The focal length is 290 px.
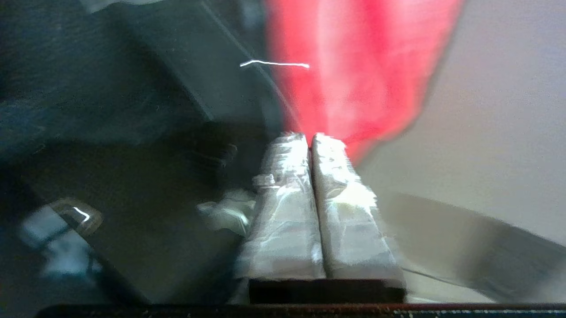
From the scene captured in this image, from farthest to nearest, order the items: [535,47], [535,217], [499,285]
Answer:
[499,285]
[535,217]
[535,47]

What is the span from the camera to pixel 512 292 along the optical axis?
1.396 ft

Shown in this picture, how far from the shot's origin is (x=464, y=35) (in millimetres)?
270

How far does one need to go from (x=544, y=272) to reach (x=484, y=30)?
33.0 centimetres

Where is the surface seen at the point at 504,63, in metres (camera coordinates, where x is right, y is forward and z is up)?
(0.206, 0.264, 0.091)

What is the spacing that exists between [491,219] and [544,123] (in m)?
0.154

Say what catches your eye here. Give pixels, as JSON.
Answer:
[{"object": "lid", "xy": [353, 66]}, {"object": "case", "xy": [133, 176]}]

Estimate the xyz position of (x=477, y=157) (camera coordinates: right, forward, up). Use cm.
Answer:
(23.0, 33.5, 0.3)

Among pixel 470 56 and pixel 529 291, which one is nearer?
pixel 470 56

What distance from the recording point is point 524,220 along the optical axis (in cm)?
34.6

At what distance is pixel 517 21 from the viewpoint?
0.788 ft

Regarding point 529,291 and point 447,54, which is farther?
point 529,291

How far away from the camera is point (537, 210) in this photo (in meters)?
0.327

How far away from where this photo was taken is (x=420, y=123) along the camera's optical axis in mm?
355

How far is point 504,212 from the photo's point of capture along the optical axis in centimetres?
35.5

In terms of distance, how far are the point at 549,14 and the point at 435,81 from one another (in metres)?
0.101

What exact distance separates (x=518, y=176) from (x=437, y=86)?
0.449 feet

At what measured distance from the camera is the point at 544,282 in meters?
0.381
